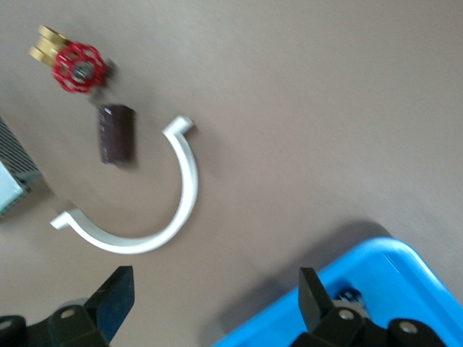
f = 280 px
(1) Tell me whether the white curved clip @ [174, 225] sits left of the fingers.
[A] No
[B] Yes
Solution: B
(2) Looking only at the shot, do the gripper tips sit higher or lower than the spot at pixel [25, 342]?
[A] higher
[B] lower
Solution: A
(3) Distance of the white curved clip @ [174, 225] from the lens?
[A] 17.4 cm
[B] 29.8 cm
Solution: B
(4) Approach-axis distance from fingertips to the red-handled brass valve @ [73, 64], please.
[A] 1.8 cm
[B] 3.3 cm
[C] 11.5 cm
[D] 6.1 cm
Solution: C
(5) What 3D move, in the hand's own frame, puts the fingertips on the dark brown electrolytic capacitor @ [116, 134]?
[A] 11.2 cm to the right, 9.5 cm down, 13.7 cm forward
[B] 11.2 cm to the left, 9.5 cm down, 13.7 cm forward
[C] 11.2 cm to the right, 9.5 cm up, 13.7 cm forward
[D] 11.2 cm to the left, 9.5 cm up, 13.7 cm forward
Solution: D
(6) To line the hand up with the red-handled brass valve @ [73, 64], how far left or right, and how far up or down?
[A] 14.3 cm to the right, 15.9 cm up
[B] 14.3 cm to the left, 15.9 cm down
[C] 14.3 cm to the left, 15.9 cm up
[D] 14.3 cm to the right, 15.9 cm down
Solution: C
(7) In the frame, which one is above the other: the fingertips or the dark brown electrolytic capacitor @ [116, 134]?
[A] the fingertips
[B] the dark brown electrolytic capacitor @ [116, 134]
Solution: B
